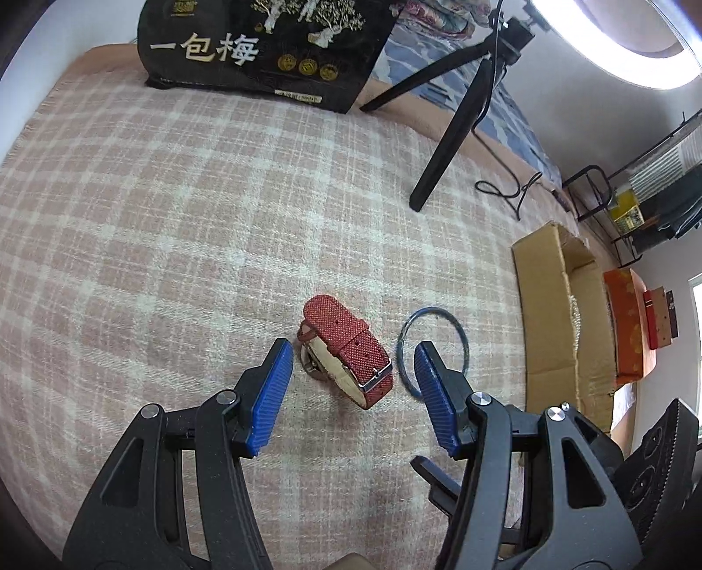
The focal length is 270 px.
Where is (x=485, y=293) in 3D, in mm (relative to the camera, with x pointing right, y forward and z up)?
(124, 230, -15)

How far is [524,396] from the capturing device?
21.0 cm

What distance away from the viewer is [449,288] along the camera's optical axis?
0.215 m

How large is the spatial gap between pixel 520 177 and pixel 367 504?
47.0 centimetres

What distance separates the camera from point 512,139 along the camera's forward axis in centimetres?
46.6

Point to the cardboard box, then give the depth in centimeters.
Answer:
(553, 316), 20.2 centimeters

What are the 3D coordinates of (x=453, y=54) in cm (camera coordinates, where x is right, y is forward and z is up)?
(9.0, 16.6, 19.7)

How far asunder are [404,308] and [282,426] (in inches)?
4.50

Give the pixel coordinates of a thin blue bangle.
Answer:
[464, 341]

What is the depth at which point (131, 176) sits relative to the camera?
13.9 cm

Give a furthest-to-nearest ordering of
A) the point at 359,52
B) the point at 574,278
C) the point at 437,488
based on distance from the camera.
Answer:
the point at 574,278 → the point at 359,52 → the point at 437,488

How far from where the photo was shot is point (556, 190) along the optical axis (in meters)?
0.414

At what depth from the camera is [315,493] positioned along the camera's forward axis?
0.124 meters

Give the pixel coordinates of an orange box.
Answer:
[627,325]

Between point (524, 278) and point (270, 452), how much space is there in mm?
280

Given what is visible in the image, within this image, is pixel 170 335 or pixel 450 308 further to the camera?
pixel 450 308

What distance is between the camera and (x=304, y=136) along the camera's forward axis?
211 mm

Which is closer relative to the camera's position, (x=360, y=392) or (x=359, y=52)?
(x=360, y=392)

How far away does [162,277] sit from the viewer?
0.436ft

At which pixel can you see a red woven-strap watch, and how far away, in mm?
(346, 355), 112 mm

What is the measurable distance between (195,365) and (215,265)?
0.198 feet
